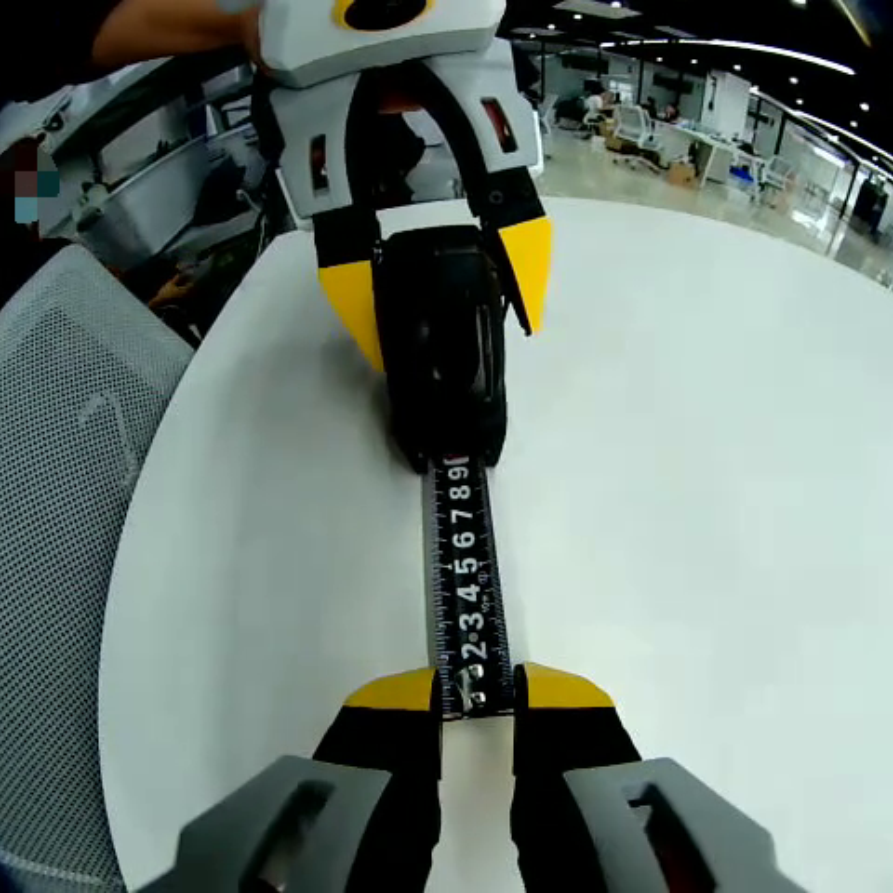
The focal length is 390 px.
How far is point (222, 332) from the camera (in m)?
0.263
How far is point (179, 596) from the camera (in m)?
0.145
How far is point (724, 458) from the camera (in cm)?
17.4
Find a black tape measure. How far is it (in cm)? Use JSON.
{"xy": [473, 665], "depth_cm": 10.6}
